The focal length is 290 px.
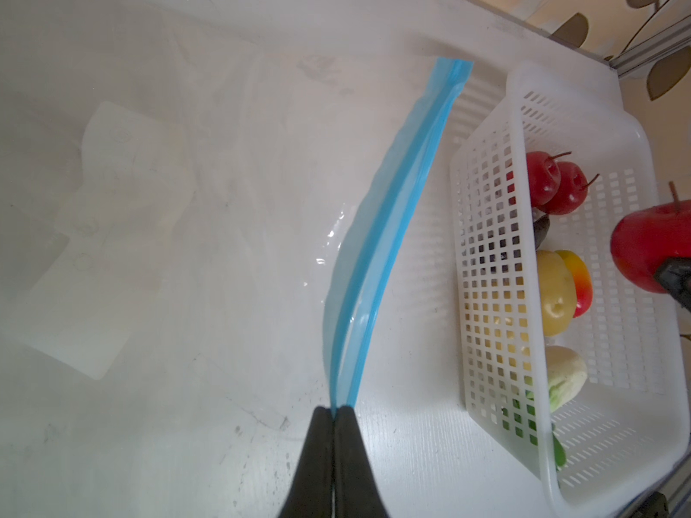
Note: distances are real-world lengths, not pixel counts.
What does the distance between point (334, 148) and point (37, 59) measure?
21.5 cm

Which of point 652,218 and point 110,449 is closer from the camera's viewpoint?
point 110,449

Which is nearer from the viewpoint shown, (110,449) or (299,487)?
(299,487)

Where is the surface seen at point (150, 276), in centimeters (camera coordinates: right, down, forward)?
(-13.7, 1.2, 19.6)

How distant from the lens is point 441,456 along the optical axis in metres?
0.295

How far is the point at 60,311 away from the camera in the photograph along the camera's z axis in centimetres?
17.2

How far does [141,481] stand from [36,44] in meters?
0.277

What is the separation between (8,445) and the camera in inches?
6.14

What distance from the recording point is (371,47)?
31.5 cm

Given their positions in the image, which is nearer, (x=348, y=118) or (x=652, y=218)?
(x=652, y=218)

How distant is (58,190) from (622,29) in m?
0.878

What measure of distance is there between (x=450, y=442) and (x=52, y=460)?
12.62 inches

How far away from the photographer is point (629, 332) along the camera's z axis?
36.0cm

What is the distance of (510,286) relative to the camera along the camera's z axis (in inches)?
9.68

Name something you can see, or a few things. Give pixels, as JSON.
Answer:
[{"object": "zipper", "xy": [387, 225]}]

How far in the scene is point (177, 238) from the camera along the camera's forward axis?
20.7 centimetres

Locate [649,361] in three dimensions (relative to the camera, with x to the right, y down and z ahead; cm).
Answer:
(34.8, 11.0, 34.5)

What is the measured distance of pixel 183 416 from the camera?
0.197 m
